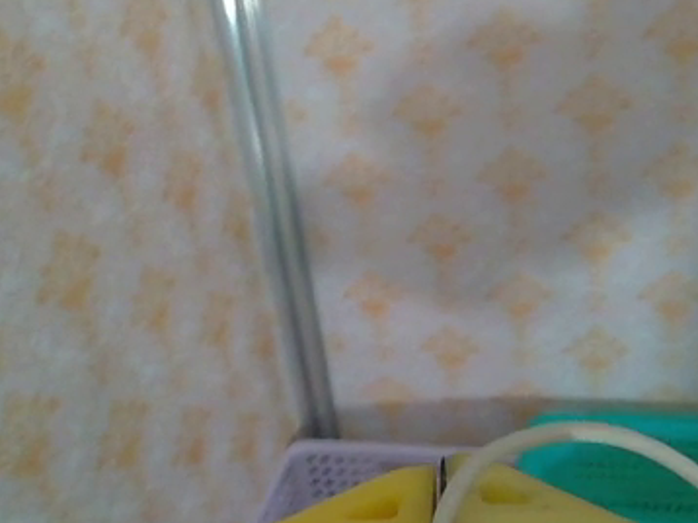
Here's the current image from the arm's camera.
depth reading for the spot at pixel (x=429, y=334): 773 mm
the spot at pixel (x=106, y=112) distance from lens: 508 mm
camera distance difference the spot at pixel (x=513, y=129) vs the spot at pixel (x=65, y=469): 161 mm
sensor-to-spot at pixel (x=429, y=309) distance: 758 mm
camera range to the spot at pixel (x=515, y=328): 742 mm
